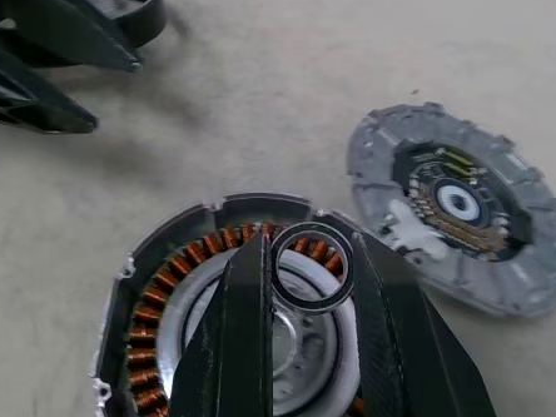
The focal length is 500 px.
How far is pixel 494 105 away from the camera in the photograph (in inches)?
8.10

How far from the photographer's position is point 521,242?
0.529 feet

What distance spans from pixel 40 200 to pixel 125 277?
0.058 m

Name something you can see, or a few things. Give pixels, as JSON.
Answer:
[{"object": "small dark ring", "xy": [311, 267]}]

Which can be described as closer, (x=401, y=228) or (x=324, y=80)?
(x=401, y=228)

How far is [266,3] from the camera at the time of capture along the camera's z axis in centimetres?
23.6

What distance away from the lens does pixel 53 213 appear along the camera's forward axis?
0.168 metres

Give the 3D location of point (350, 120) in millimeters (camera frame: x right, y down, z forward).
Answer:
(29, -35, 198)

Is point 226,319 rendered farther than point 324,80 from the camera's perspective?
No

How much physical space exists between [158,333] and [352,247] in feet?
0.206

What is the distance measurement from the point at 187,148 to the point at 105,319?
0.079 metres

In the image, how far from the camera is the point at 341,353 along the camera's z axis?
0.420ft

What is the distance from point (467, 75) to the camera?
21.5 centimetres

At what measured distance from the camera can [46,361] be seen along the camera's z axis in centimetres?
14.4

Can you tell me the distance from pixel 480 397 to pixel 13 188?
0.163m

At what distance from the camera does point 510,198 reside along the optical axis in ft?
0.561

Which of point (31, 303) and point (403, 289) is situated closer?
point (403, 289)

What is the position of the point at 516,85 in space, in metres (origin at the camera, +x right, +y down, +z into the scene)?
(0.103, -0.053, 0.213)
